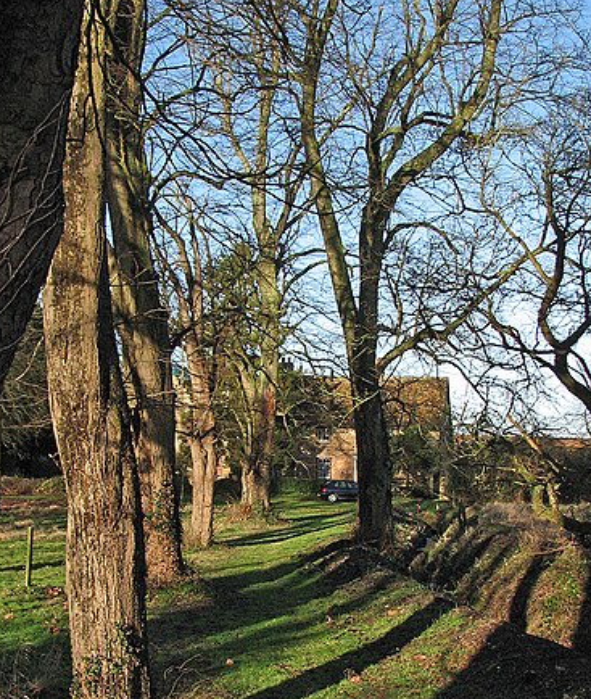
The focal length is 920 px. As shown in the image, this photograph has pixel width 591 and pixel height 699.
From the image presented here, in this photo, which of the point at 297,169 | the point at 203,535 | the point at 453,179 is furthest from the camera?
the point at 203,535

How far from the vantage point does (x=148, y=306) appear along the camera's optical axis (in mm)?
13846

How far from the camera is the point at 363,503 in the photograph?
18.2 m

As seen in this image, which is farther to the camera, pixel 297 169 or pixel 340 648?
pixel 340 648

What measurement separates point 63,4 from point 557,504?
13.8m

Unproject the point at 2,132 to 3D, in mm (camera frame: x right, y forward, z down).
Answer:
(-985, 3142, -726)

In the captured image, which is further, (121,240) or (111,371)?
(121,240)

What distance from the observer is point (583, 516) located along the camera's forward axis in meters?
17.2

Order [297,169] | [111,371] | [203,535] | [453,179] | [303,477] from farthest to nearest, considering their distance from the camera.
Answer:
[303,477] > [203,535] > [453,179] > [297,169] > [111,371]

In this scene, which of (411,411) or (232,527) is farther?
(232,527)

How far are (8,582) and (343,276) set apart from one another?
8.37m

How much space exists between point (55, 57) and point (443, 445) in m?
13.4

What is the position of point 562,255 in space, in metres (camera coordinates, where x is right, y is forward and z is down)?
(3.99, 13.71, -1.40)

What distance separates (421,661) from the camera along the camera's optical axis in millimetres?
9842

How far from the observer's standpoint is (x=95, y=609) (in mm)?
6540

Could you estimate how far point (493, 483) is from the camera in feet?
56.3

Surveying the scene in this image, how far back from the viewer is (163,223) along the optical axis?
14.1 meters

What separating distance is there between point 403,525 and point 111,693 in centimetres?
1746

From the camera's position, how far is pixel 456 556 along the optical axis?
1841cm

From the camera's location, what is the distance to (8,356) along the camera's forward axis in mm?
3187

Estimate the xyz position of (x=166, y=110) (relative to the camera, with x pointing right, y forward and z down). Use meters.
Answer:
(-1.08, 7.79, -2.00)

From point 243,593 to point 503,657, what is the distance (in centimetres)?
580

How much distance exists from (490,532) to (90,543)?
499 inches
